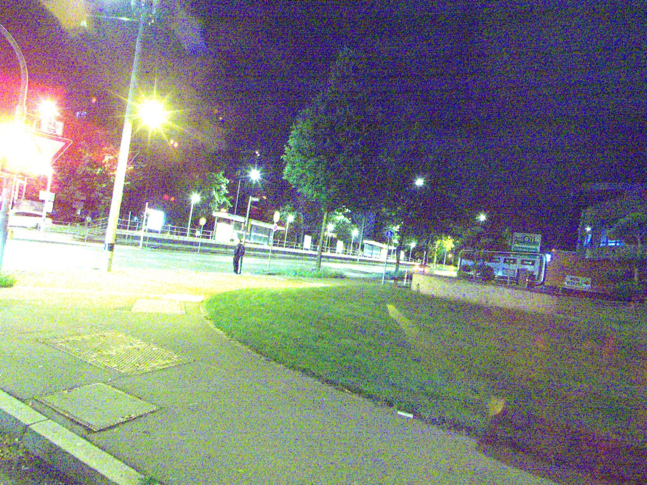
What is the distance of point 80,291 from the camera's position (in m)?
8.68

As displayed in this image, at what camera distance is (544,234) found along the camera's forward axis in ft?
194

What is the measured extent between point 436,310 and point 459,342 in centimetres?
120

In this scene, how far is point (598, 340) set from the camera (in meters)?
5.93

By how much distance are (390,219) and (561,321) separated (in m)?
30.5

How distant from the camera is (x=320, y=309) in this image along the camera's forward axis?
23.6 feet

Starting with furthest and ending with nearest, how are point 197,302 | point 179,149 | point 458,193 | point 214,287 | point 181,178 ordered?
point 179,149 → point 181,178 → point 458,193 → point 214,287 → point 197,302

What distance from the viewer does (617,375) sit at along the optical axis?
486cm

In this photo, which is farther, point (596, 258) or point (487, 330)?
point (596, 258)

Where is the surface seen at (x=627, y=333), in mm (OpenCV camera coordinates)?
(4888, 1419, 6554)

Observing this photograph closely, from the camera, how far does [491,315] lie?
6629 mm

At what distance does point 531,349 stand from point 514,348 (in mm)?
218

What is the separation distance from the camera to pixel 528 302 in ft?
25.2

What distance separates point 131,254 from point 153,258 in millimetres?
1439

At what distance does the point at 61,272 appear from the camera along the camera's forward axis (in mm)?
11770

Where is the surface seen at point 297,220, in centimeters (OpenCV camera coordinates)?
(-497, -399, 7461)

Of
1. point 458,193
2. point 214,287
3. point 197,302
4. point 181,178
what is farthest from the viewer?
point 181,178

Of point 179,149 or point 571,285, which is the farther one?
point 179,149

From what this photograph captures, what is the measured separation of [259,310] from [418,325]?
9.84 feet

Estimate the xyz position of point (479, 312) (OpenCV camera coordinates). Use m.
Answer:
(2.61, 1.13, 6.74)

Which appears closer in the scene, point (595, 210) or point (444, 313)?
point (444, 313)

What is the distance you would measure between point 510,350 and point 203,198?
188ft

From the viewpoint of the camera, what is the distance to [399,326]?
6211 mm
